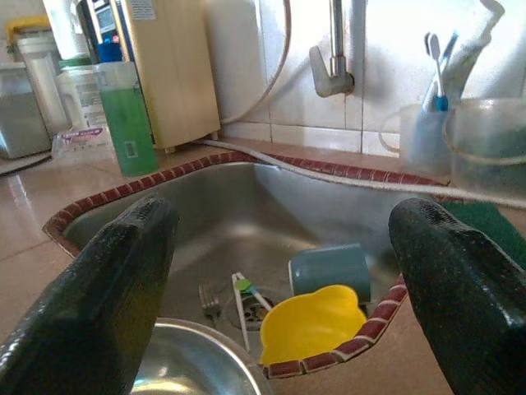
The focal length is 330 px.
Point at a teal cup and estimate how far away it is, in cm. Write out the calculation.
Location: (329, 267)
Edge pixels: (290, 283), (369, 272)
Apparent size = sqrt((369 - 290)^2 + (283 - 272)^2) = 80 px
Real size ≈ 9.8 cm
Distance = focal length * real size / apparent size = 330 * 9.8 / 80 = 40.4 cm
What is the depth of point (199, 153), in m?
0.633
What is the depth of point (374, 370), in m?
0.175
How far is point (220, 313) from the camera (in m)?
0.466
